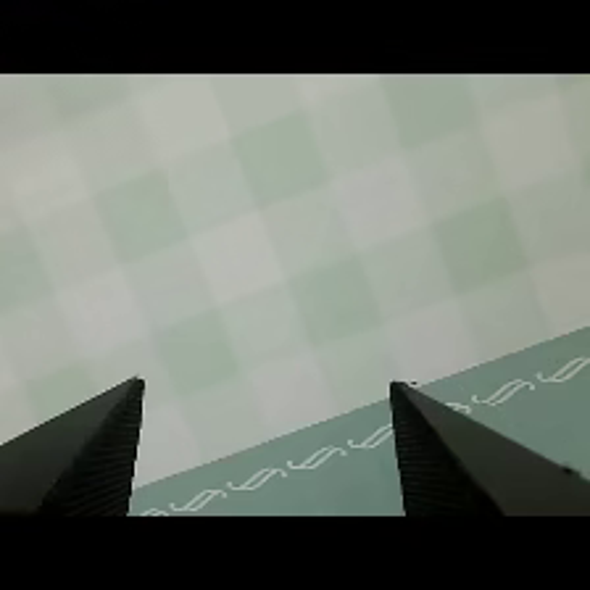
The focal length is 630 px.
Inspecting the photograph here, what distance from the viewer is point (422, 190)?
322 millimetres

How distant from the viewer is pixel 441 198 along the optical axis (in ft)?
1.055

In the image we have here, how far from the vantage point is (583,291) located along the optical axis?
32.4 centimetres

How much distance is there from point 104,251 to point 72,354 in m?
0.060

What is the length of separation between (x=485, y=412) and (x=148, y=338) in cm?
18.5

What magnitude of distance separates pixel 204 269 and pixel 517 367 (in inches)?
6.80

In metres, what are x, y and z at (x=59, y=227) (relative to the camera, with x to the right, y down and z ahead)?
(-0.114, -0.041, 0.335)

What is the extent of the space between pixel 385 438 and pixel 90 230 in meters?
0.193

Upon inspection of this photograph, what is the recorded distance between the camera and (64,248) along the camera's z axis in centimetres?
33.7

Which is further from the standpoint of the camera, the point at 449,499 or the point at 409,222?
the point at 409,222

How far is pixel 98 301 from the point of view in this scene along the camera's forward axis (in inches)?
13.39

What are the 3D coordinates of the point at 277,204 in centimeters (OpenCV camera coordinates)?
(0.1, -5.2, 32.7)

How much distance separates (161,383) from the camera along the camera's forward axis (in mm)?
344

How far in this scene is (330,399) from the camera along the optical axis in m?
0.340

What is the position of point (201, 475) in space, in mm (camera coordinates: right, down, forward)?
(-41, 94, 351)

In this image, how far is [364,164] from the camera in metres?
0.321

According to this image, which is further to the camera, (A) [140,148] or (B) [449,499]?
(A) [140,148]

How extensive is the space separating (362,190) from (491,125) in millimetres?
71

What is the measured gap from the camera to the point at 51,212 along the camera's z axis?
33.4 cm

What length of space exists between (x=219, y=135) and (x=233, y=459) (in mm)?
174

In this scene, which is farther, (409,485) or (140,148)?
(140,148)
